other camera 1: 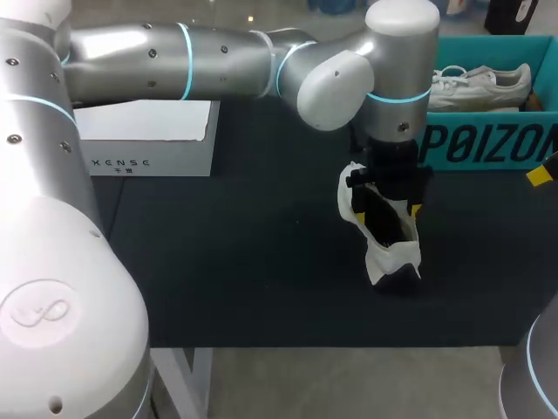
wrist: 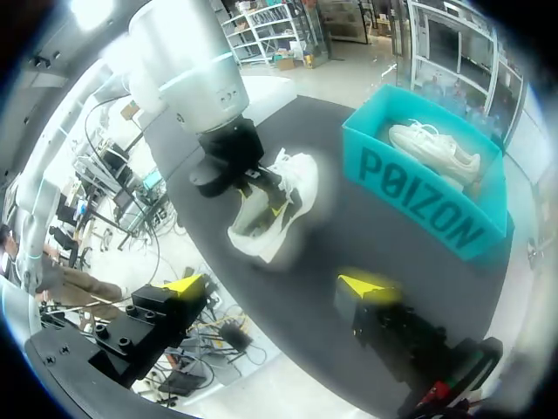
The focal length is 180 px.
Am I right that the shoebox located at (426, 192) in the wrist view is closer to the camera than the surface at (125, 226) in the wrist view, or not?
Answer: Yes
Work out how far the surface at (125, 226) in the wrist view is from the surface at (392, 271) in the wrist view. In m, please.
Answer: 2.347
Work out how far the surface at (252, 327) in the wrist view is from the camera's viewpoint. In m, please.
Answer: 0.923
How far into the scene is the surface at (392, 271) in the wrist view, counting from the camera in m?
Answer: 0.305
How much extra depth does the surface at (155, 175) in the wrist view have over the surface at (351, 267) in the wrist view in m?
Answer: 1.649
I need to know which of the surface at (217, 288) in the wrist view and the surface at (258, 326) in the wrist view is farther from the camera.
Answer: surface at (217, 288) in the wrist view
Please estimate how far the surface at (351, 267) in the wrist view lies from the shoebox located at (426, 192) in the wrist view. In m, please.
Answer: 0.214
